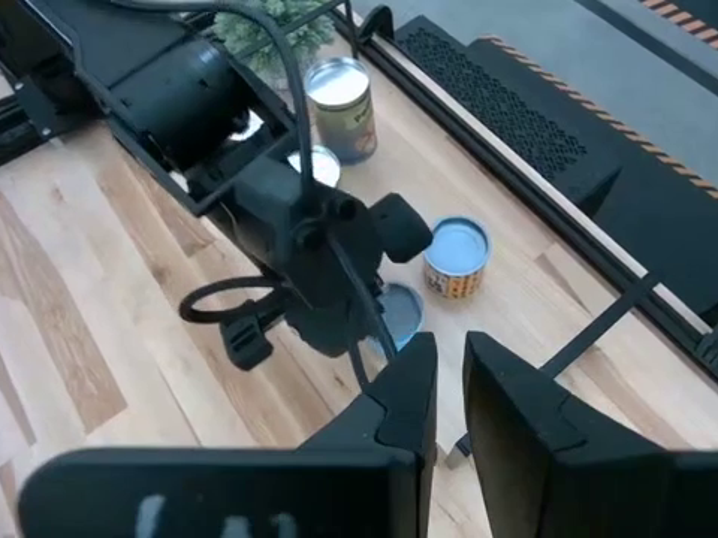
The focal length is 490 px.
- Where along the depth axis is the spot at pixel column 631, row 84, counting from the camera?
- About 170.2 cm.
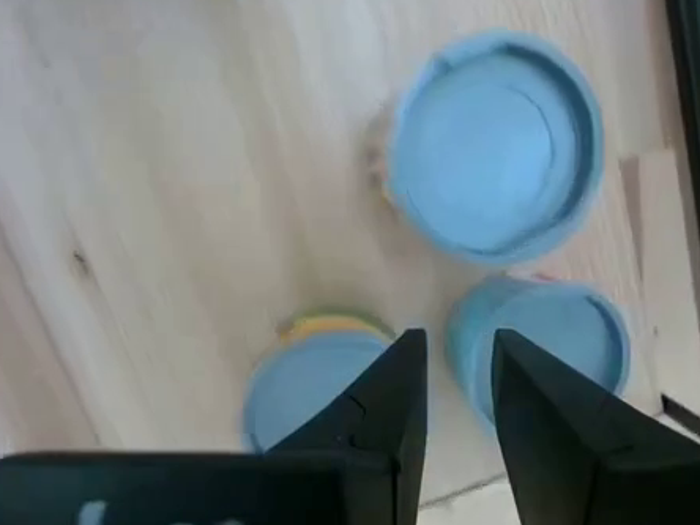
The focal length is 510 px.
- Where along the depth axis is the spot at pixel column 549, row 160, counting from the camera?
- About 14.2 cm.
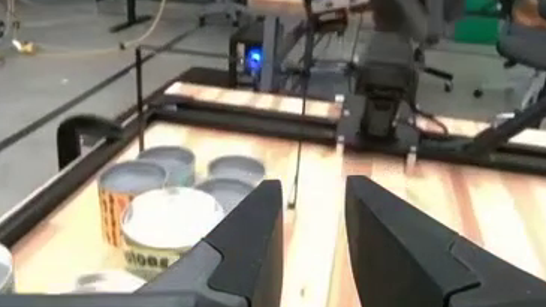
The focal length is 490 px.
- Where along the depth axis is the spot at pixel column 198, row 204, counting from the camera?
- About 34.0 cm.
